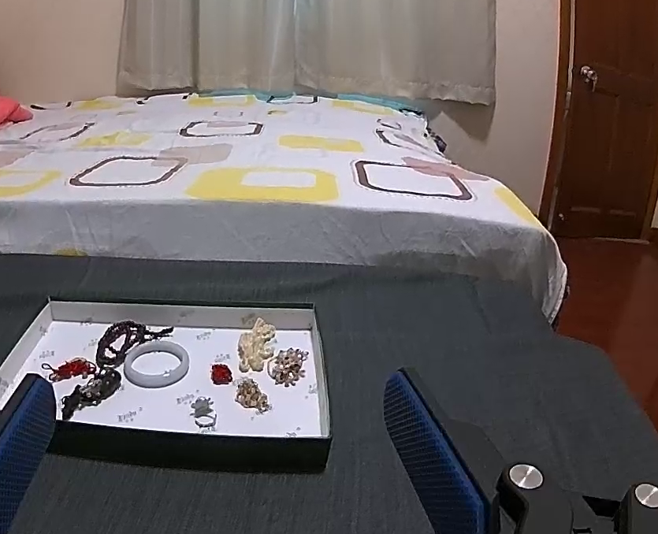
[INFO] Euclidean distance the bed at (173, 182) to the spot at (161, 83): 136.0 centimetres
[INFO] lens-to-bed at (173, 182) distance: 84.5 centimetres
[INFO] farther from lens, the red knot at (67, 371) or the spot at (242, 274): the spot at (242, 274)
